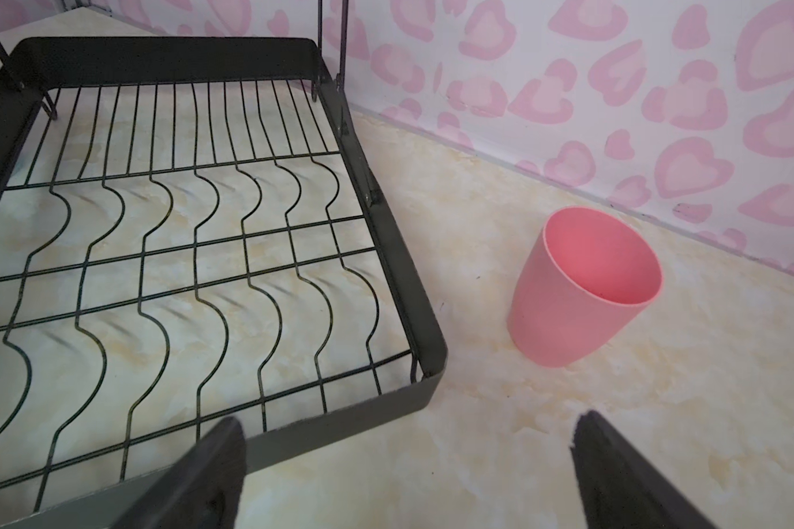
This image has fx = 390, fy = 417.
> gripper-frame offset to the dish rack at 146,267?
Left by 187 millimetres, down by 71 millimetres and forward by 177 millimetres
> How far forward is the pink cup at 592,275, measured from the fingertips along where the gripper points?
Approximately 189 millimetres
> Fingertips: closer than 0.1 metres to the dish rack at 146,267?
Nope
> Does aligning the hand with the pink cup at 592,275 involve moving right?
Yep
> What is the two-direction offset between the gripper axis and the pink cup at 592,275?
Right by 149 millimetres and down by 88 millimetres
